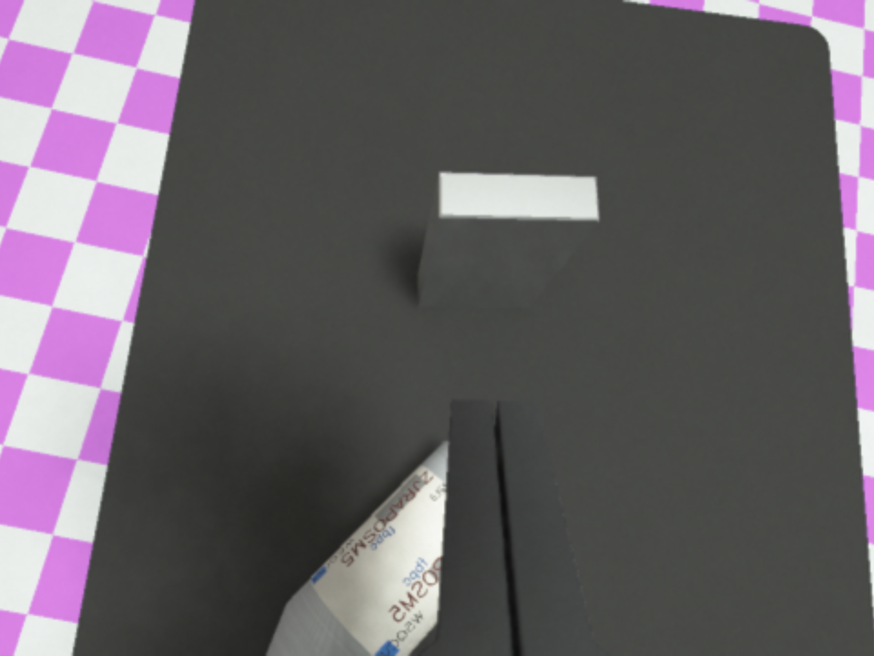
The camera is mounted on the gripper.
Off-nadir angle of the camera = 15°
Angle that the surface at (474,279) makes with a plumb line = 0°
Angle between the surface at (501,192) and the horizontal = 0°
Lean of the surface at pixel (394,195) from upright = 90°
